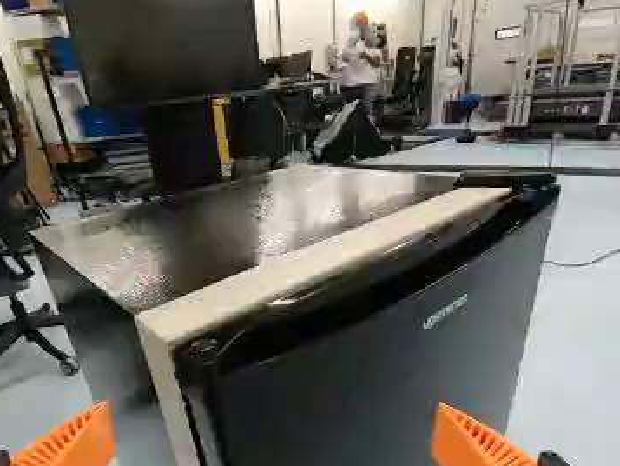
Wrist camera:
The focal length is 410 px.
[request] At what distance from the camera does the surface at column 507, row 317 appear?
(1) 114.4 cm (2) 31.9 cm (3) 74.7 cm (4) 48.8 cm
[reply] (4)
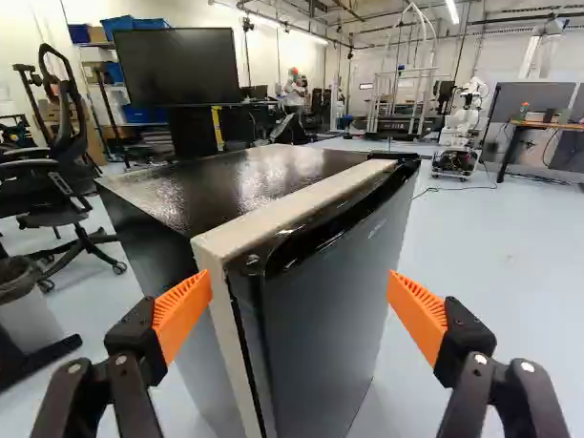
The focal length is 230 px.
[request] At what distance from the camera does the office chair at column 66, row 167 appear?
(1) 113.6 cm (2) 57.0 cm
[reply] (1)
